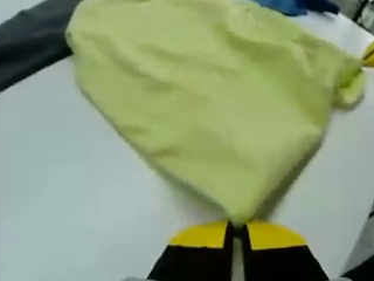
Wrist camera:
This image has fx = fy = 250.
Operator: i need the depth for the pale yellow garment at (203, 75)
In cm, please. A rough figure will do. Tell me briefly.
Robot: It's roughly 20 centimeters from the lens.
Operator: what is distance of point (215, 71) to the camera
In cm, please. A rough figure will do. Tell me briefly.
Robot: Point (215, 71) sits about 20 centimeters away.
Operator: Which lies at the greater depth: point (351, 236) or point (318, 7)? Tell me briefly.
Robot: Looks like point (318, 7).
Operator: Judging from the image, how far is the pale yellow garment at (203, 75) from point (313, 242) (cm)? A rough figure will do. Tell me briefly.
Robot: Around 15 centimeters.
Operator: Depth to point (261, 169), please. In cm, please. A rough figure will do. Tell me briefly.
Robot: About 14 centimeters.
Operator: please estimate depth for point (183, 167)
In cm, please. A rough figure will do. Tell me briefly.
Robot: I'd estimate 15 centimeters.
